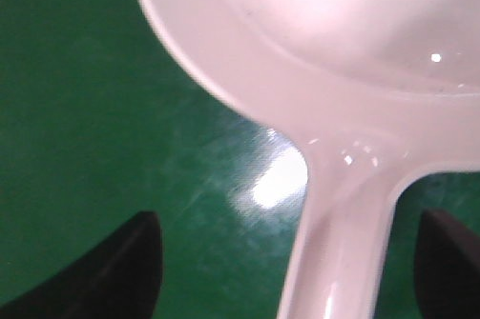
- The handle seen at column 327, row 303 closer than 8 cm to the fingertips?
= yes
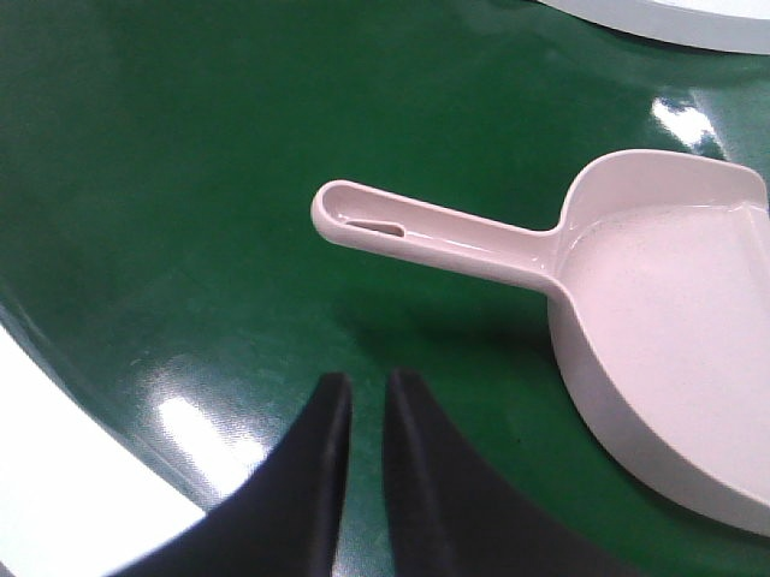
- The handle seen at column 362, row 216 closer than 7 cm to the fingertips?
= no
